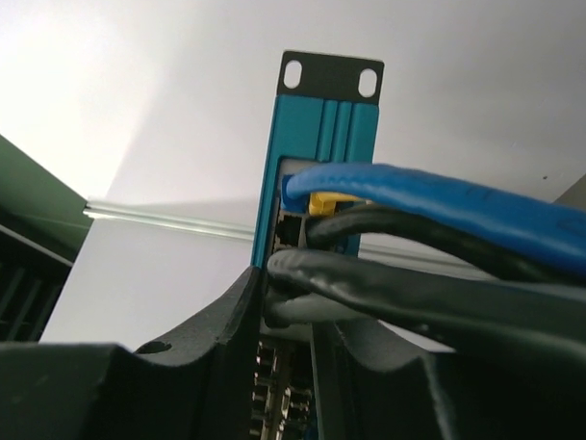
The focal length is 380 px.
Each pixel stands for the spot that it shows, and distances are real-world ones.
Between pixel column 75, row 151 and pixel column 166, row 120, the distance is 25.9 centimetres.
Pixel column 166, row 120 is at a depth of 53.2 centimetres.
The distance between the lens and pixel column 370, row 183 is 7.9 centimetres.
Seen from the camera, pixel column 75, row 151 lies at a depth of 67.6 centimetres.
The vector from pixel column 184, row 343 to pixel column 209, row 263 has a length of 79.2 centimetres.
